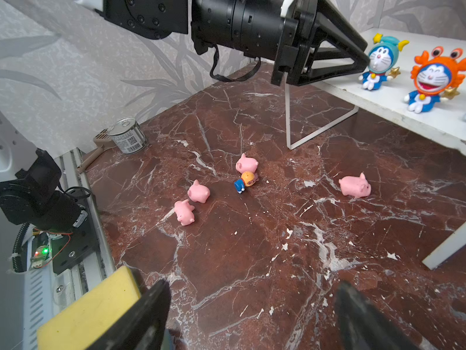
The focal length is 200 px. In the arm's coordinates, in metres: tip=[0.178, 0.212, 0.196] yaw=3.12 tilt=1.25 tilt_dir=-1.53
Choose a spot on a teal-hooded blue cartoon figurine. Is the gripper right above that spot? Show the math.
Teal-hooded blue cartoon figurine: pixel (384, 54)
Going straight down, the gripper lands at: (278, 343)
Gap right in the image ≈ 0.149 m
Gap up in the image ≈ 0.198 m
Image right, in the arm's axes = (cos(yaw), sin(yaw)) = (cos(3.12), sin(3.12)) = (-1.000, 0.022)
Image up, in the arm's axes = (-sin(yaw), cos(yaw)) = (-0.022, -1.000)
Move = gap right · image right + gap up · image up = 0.149 · (-1.000, 0.022) + 0.198 · (-0.022, -1.000) = (-0.153, -0.195) m
Target = tip + move = (0.178, 0.212) + (-0.153, -0.195) = (0.025, 0.017) m
Distance to move = √((-0.153)² + (-0.195)²) = 0.248 m
Lined up (within 0.02 m)? 0.248 ≥ 0.02, so no
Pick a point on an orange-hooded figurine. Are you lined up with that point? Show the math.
Orange-hooded figurine: pixel (436, 75)
Going straight down, the gripper lands at: (278, 343)
Gap right in the image ≈ 0.168 m
Gap up in the image ≈ 0.146 m
Image right, in the arm's axes = (cos(yaw), sin(yaw)) = (cos(3.12), sin(3.12)) = (-1.000, 0.022)
Image up, in the arm's axes = (-sin(yaw), cos(yaw)) = (-0.022, -1.000)
Move = gap right · image right + gap up · image up = 0.168 · (-1.000, 0.022) + 0.146 · (-0.022, -1.000) = (-0.171, -0.142) m
Target = tip + move = (0.178, 0.212) + (-0.171, -0.142) = (0.007, 0.070) m
Distance to move = √((-0.171)² + (-0.142)²) = 0.222 m
Lined up (within 0.02 m)? 0.222 ≥ 0.02, so no
